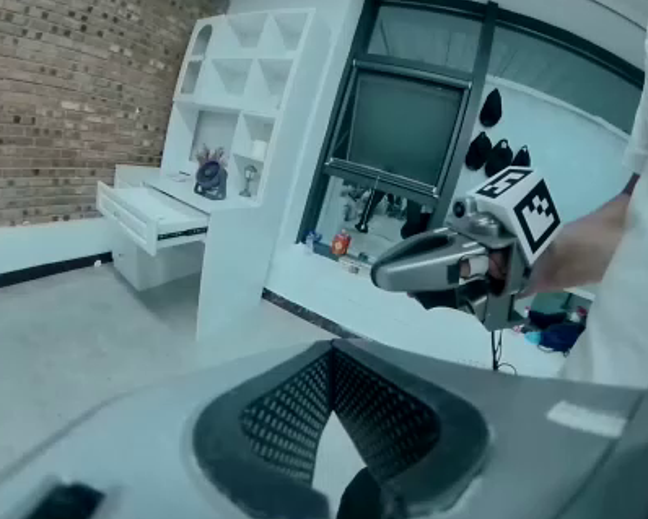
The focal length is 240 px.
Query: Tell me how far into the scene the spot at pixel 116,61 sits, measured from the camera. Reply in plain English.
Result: The spot at pixel 116,61 sits 94 centimeters from the camera.
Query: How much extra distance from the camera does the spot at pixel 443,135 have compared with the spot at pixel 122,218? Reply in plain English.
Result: The offset in depth of the spot at pixel 443,135 relative to the spot at pixel 122,218 is 58 centimeters.
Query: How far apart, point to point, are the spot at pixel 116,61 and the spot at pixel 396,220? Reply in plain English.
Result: The Euclidean distance from the spot at pixel 116,61 to the spot at pixel 396,220 measures 222 centimeters.
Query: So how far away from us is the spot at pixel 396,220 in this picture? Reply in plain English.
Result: The distance between the lens and the spot at pixel 396,220 is 174 centimeters.
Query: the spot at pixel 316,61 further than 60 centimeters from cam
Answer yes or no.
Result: yes
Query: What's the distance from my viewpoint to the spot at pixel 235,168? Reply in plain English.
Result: In camera coordinates, the spot at pixel 235,168 has a depth of 136 centimeters.
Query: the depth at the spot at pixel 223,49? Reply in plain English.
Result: The scene depth at the spot at pixel 223,49 is 123 centimeters.
